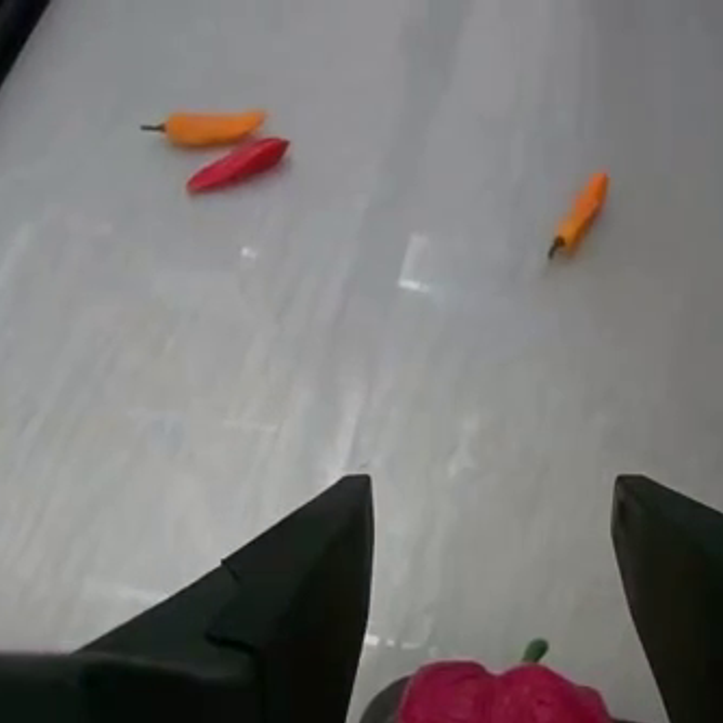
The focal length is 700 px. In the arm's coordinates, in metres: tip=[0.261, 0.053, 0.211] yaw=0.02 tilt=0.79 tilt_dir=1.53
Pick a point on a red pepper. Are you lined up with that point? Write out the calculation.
Red pepper: pixel (258, 154)
Spot straight below the gripper: (427, 654)
Gap right in the image ≈ -0.095 m
Gap up in the image ≈ 0.256 m
Image right, in the arm's axes = (cos(yaw), sin(yaw)) = (cos(0.02), sin(0.02)) = (1.000, 0.020)
Image up, in the arm's axes = (-sin(yaw), cos(yaw)) = (-0.020, 1.000)
Move = gap right × image right + gap up × image up = -0.095 × (1.000, 0.020) + 0.256 × (-0.020, 1.000) = (-0.100, 0.254) m
Goal = tip + move = (0.261, 0.053) + (-0.100, 0.254) = (0.161, 0.307) m
Distance to move = √((-0.100)² + 0.254²) = 0.273 m
Lined up (within 0.02 m)? 0.273 ≥ 0.02, so no
